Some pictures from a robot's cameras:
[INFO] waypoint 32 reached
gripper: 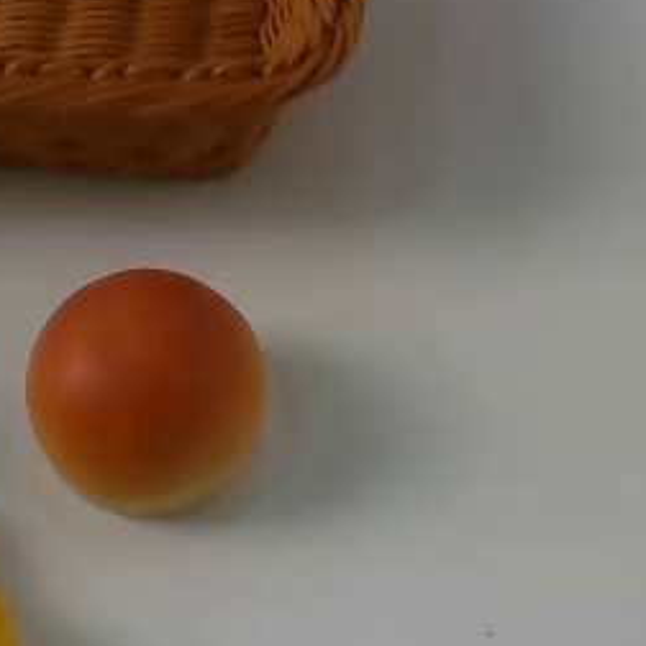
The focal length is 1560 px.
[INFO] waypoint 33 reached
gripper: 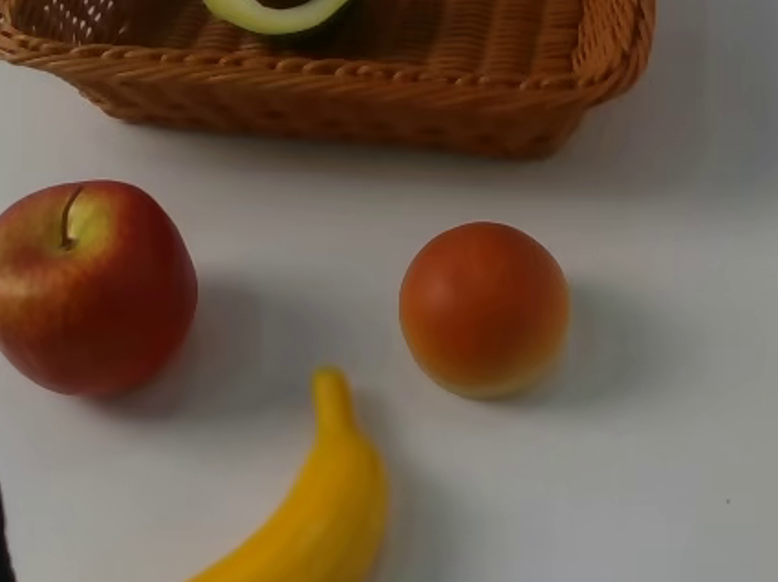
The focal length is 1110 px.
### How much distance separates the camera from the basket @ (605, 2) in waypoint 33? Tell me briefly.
21.5 inches from the camera.

